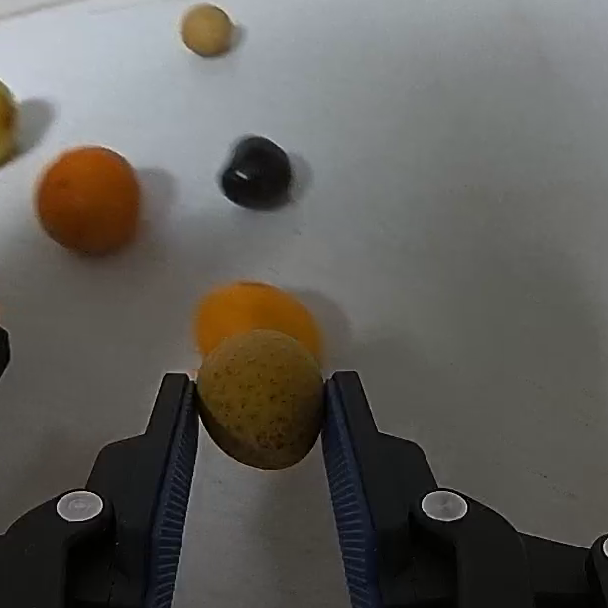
> With view-space z negative in front of the camera, would the speckled yellow-brown fruit at (x=258, y=387) or the smaller at (x=258, y=173) have a z of greater magnitude? Answer the speckled yellow-brown fruit at (x=258, y=387) or the smaller at (x=258, y=173).
The smaller.
> Would a camera move just long enough to touch the speckled yellow-brown fruit at (x=258, y=387) be too short to touch the smaller at (x=258, y=173)?
Yes.
> If this photo were turned upside down, which would then appear lower in it: the speckled yellow-brown fruit at (x=258, y=387) or the smaller at (x=258, y=173)?
The smaller.
